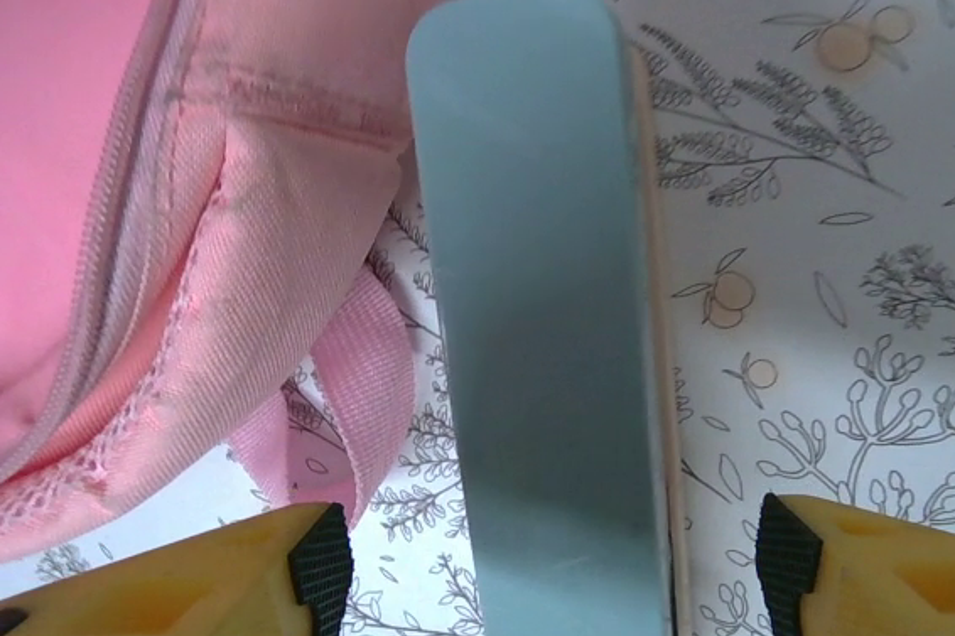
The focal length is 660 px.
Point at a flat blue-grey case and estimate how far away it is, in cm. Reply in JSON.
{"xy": [537, 264], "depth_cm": 9.7}
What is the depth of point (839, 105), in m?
0.148
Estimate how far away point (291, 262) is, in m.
0.120
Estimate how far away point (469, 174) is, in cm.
9.7
